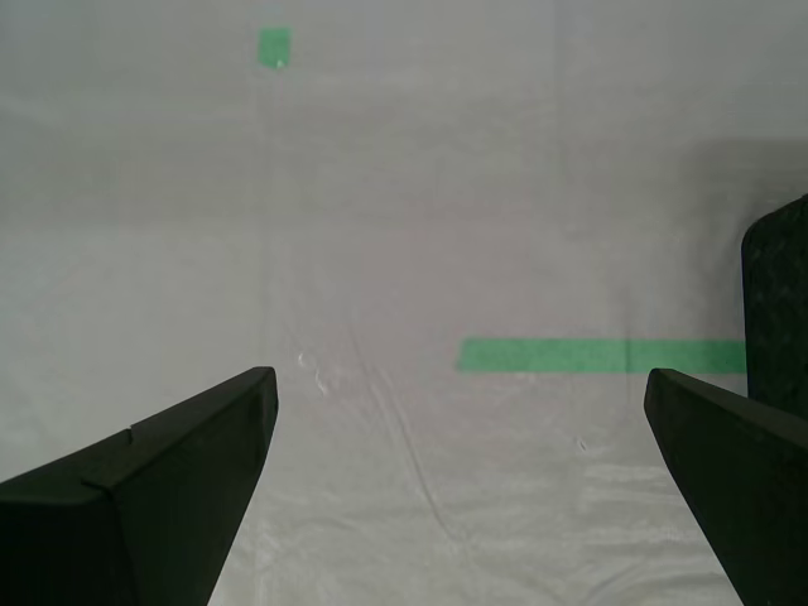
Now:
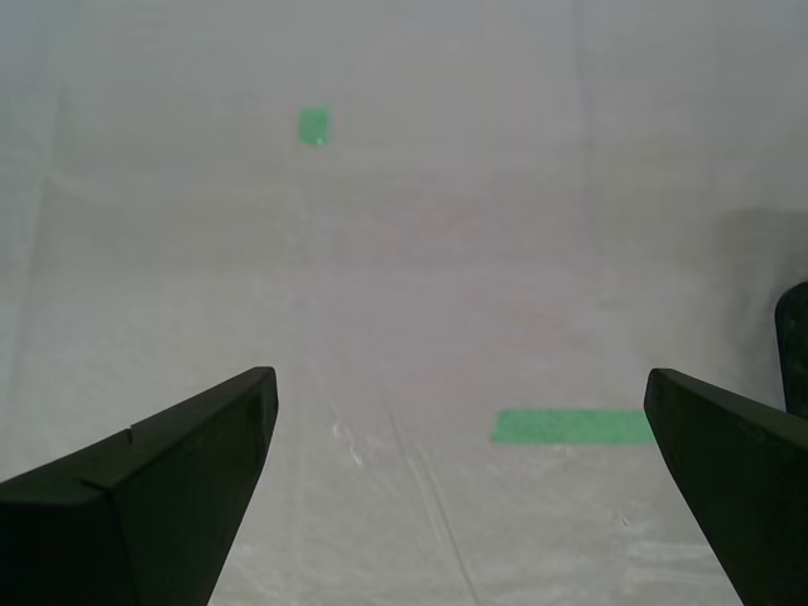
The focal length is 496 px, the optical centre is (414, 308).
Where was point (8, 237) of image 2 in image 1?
out of view
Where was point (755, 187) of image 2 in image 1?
[731, 115]
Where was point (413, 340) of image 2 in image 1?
[378, 269]
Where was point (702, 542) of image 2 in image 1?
[656, 464]
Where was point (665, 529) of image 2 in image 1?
[622, 452]
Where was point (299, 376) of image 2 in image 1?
[264, 306]
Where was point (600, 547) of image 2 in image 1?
[559, 469]
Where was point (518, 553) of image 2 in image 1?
[479, 476]
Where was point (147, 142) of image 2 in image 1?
[98, 62]
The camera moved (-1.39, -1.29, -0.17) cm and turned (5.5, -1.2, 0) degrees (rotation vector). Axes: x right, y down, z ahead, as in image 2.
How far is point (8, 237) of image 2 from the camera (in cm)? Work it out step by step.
In image 1: out of view, so can't triangulate
Depth by eye ~ 30.5 cm
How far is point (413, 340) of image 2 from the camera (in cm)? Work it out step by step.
In image 1: (378, 269)
Lens distortion: small
With the camera's turn undone = (378, 269) rotated by (-5.5, 1.2, 0) degrees = (389, 317)
Disparity in x = 389 - 413 = -24 px
Pixels from centre = 389 - 414 = -25 px
Depth = (focal length * move right - pixels from centre * move ahead) / disparity = (496 * (-1.39) - (-25) * (-0.17)) / (-24) = (-689.44 - 4.25) / (-24) = -693.69 / (-24) = 28.9 cm
